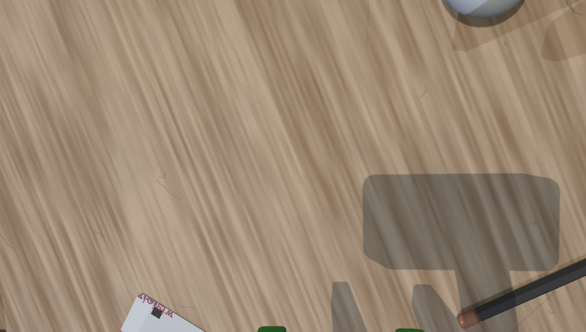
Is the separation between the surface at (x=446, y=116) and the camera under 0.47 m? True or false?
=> True.
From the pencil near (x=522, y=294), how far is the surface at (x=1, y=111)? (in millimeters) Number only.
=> 289
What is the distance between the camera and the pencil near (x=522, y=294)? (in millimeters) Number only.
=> 246
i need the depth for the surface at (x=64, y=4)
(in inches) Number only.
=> 11.0
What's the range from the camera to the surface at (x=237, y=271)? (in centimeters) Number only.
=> 27.8
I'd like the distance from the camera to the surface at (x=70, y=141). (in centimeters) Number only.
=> 28.8
